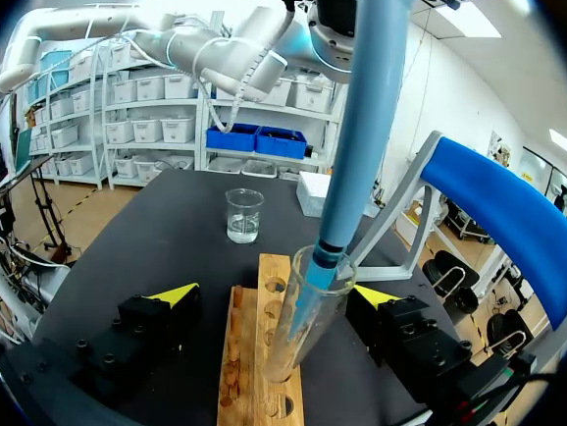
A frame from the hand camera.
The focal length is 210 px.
<question>Give me the direct distance from pixel (228, 274) to pixel (242, 138). In metres, please.</question>
<answer>About 1.48 m.</answer>
<question>Of pixel (321, 200) and pixel (228, 274), which is a longer way from the camera?</question>
<answer>pixel (321, 200)</answer>
<question>Find which of pixel (242, 138) and pixel (117, 241) lies farther from the camera.</question>
<answer>Pixel (242, 138) lies farther out.</answer>
